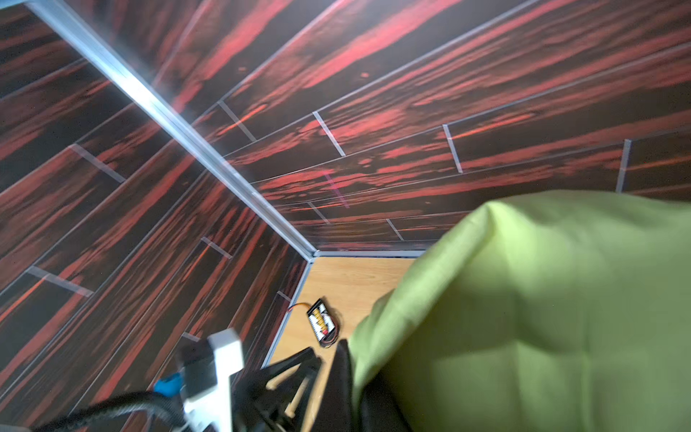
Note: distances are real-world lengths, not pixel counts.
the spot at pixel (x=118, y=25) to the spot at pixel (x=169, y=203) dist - 0.385 m.
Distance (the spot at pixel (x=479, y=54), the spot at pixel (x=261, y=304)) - 0.905 m.
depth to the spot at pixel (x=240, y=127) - 0.613 m.
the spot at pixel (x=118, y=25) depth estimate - 0.509 m.
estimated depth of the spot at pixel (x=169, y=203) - 0.680 m.
